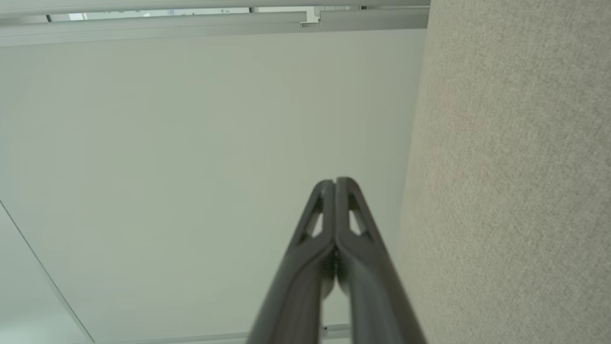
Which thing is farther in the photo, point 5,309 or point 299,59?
point 5,309

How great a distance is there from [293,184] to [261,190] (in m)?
0.079

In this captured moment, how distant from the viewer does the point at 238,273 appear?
103.0 centimetres

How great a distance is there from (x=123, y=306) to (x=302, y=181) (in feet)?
2.245

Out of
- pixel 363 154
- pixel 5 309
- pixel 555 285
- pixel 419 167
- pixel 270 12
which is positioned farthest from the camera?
pixel 5 309

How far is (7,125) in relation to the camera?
0.773 m

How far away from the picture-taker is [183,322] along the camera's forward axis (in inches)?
44.77

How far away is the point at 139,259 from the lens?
3.245ft

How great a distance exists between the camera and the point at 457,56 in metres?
0.282

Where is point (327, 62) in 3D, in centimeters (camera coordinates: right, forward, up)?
(4.7, 71.9, 22.1)

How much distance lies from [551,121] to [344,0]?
57.1 cm

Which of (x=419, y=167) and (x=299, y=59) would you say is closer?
(x=419, y=167)

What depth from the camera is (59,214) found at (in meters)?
0.901

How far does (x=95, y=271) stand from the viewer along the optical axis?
3.313 feet

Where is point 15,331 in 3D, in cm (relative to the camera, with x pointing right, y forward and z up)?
(-87.6, 111.8, -48.4)

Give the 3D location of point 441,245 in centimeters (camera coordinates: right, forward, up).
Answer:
(12.8, 33.4, -6.9)

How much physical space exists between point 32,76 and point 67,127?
0.387ft

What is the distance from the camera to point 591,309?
0.159 metres

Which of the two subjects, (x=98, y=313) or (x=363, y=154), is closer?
(x=363, y=154)

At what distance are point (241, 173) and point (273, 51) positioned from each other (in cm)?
29.5

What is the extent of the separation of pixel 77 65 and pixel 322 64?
1.554 ft

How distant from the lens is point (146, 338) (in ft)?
3.905

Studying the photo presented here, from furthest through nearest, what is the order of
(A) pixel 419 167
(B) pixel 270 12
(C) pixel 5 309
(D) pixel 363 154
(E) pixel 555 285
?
(C) pixel 5 309 > (D) pixel 363 154 > (B) pixel 270 12 > (A) pixel 419 167 > (E) pixel 555 285
